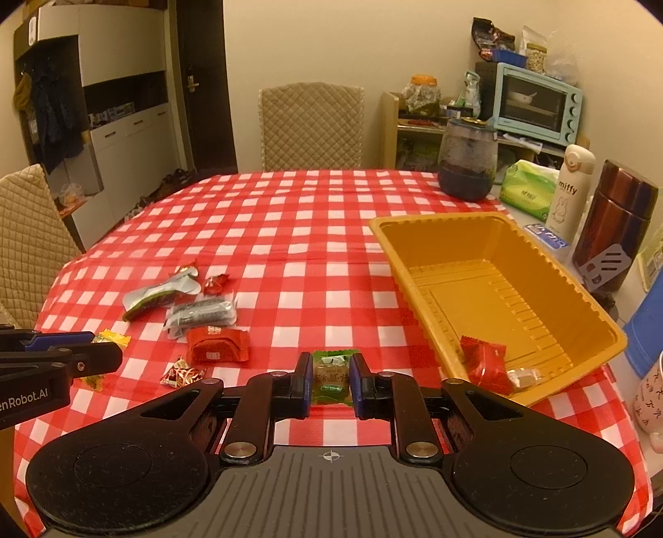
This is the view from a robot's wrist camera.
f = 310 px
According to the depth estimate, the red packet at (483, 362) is 9.5 inches from the camera.
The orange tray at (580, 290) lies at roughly 10.3 inches from the camera.
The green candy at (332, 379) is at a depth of 4.9 inches.
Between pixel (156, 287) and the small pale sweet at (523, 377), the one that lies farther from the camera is pixel (156, 287).
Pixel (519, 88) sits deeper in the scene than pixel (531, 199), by 13.8 inches.
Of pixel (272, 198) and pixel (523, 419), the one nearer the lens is pixel (523, 419).
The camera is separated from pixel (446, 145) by 21.4 inches.
